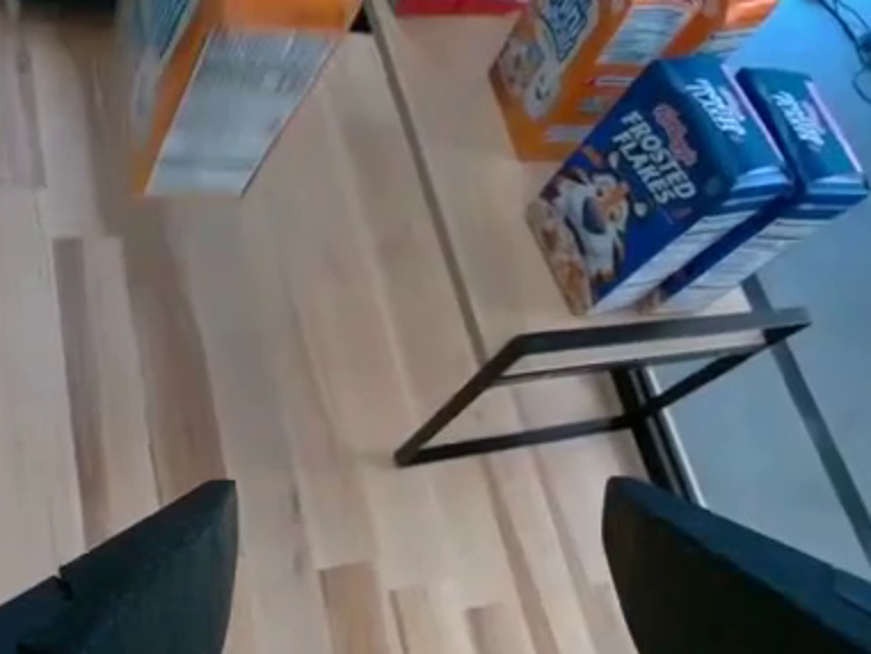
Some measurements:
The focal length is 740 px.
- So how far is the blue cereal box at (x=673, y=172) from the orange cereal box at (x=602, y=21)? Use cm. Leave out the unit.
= 9.4
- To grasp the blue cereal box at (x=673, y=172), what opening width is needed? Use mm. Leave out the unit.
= 81
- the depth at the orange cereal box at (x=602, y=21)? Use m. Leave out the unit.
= 0.371
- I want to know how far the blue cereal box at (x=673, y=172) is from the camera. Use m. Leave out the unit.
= 0.338
